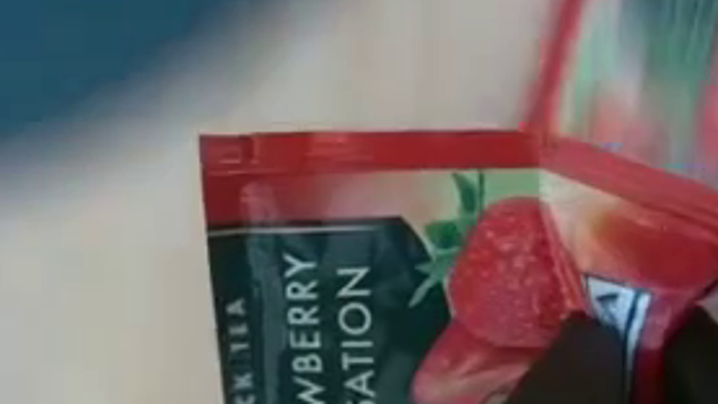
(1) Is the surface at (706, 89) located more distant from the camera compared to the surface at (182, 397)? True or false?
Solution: false
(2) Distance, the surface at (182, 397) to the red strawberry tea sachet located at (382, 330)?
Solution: I get 8.2 cm.
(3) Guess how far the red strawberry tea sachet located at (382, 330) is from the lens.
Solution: 11.8 cm or so.
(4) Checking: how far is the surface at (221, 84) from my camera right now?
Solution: 17.3 cm from the camera.
